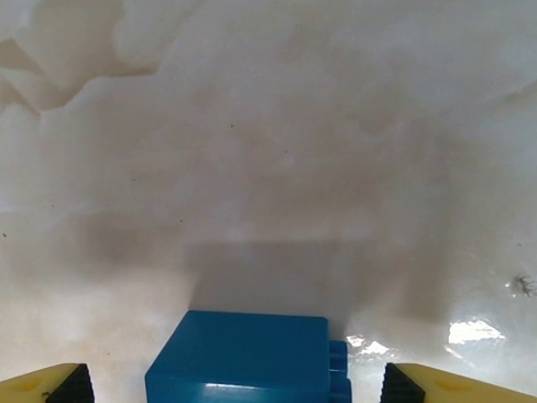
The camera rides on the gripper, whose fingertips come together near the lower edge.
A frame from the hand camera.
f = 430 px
Q: How far does the small blue plastic brick at pixel x=238, y=376 sit from the gripper fingertips in meters? Just the number.
A: 0.005
